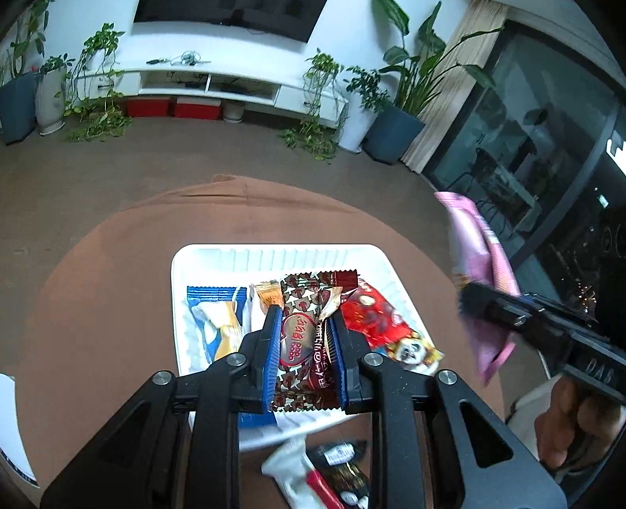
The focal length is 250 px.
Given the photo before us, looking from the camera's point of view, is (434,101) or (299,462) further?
(434,101)

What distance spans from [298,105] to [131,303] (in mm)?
1817

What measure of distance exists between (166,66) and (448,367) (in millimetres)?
2046

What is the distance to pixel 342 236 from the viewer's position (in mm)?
455

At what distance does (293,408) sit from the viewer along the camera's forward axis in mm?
91

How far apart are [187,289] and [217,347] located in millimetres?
73

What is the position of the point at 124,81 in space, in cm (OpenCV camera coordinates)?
(-125.3, -116.2, 95.8)

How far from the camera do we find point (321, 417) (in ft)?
0.69

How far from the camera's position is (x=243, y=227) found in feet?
1.21

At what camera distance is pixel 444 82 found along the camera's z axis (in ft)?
5.75

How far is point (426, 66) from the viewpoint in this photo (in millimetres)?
1531

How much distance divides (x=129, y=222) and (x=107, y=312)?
0.14 meters

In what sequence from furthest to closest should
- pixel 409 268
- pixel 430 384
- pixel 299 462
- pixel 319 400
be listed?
pixel 409 268 > pixel 299 462 > pixel 319 400 > pixel 430 384

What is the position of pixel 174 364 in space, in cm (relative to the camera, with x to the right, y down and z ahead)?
(-14.6, 11.8, 21.3)

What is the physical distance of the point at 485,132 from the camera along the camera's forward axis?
2.07m

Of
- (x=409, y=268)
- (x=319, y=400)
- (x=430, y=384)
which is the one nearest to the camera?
(x=430, y=384)

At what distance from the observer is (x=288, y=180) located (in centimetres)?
142.4

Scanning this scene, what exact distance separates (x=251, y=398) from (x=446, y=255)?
190.9 cm

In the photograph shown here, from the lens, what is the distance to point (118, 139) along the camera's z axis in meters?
1.08

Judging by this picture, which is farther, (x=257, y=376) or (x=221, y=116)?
(x=221, y=116)

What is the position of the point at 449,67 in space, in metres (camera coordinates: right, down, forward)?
(1.325, -1.760, 1.559)

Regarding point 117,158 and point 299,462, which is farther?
point 117,158

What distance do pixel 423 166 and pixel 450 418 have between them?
9.496 feet
